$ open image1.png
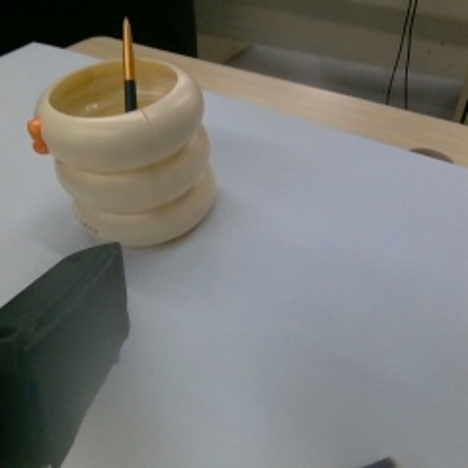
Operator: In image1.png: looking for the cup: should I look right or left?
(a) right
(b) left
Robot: (b) left
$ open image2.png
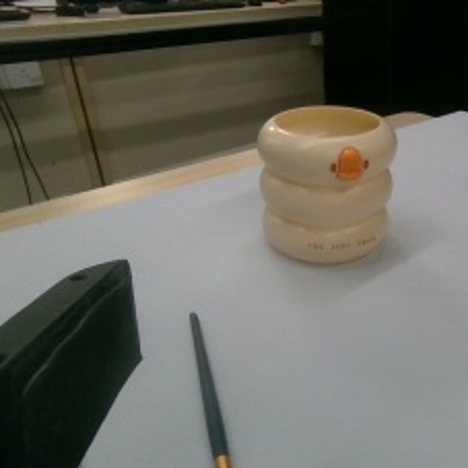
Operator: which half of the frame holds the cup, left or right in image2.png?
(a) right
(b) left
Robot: (a) right
